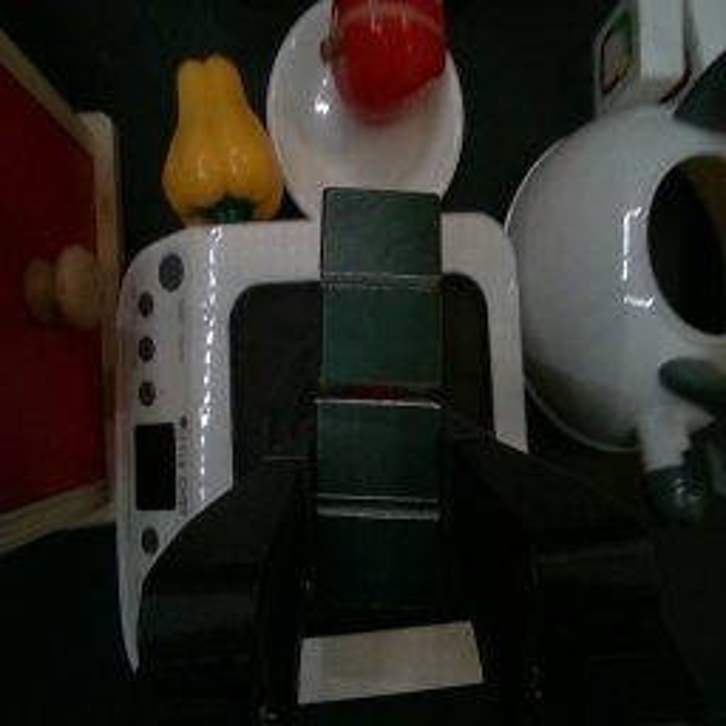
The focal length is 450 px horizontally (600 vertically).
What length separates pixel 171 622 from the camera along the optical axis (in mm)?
69

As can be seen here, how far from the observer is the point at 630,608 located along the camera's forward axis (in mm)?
72

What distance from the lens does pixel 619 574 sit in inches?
2.82

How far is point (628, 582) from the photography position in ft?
0.235
